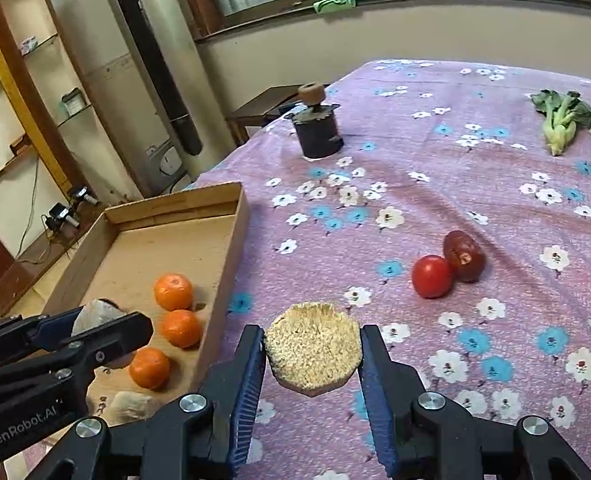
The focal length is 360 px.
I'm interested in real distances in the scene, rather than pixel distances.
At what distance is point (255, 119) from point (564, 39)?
1.314 m

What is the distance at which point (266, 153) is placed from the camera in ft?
1.633

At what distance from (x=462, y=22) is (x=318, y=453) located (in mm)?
1362

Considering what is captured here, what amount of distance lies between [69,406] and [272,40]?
1.853 meters

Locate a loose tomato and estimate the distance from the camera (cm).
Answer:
(431, 276), 23.7 cm

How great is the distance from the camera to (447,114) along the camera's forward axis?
1.488 feet

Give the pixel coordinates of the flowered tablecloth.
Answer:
(560, 365)

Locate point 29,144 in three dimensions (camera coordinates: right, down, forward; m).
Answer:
(-1.506, -0.539, 1.543)

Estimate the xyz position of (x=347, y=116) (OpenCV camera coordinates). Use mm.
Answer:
(80, -194, 531)

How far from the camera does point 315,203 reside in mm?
383

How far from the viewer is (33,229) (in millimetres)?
1719

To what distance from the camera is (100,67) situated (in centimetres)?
172.8

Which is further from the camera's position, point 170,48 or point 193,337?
point 170,48

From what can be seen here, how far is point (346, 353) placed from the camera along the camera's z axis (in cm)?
11.1

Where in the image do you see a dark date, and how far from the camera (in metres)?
(464, 255), 0.236 metres

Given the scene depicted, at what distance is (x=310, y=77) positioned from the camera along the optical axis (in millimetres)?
1631

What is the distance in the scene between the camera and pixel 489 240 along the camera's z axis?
0.849 ft

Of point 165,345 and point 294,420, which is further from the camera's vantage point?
point 165,345

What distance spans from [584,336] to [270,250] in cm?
28.4
